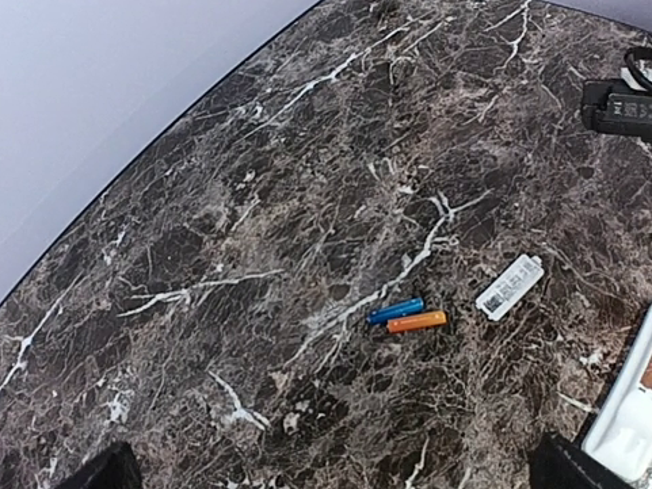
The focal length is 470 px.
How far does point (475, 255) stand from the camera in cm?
36.1

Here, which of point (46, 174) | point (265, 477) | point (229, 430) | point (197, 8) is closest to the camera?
point (265, 477)

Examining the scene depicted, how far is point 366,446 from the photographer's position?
30.1 cm

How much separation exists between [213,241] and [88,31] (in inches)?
11.74

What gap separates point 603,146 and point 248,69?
17.84 inches

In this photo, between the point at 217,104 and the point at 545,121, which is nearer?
the point at 545,121

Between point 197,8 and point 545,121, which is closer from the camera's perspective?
point 545,121

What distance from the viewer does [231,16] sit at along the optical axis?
0.60m

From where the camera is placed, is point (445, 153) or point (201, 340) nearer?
point (201, 340)

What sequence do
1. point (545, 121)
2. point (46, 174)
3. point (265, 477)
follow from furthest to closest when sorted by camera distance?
point (46, 174) > point (545, 121) > point (265, 477)

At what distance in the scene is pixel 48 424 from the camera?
0.37 metres

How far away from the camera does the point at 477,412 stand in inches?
11.59

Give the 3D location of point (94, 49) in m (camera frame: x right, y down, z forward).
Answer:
(-0.276, -0.228, 0.470)

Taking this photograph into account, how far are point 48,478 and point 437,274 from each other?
0.39 meters

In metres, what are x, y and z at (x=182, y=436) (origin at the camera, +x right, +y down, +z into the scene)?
(-0.113, 0.153, 0.335)

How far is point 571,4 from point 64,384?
2.682 feet

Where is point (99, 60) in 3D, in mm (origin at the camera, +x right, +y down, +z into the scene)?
(-273, -218, 482)

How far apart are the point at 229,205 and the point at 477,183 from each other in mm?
241

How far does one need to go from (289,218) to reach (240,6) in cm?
37.0

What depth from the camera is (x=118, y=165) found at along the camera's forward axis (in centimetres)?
56.4

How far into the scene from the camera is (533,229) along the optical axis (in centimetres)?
35.9

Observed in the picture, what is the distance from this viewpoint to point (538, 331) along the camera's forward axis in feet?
1.03

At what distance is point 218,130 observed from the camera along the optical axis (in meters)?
0.53
